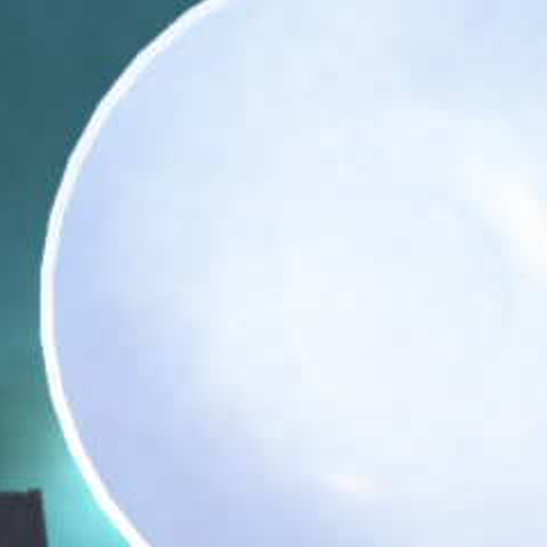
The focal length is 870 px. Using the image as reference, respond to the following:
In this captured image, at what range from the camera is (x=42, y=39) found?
0.281 m

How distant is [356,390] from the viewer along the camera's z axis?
265 mm

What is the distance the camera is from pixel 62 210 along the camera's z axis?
0.219 meters

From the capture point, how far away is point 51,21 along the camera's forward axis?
0.280 m

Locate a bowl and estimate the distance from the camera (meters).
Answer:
(409, 304), 0.261 meters

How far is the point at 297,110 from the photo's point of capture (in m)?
0.250

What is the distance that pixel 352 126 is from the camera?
0.255 m

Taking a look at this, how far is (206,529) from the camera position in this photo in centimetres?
23.7
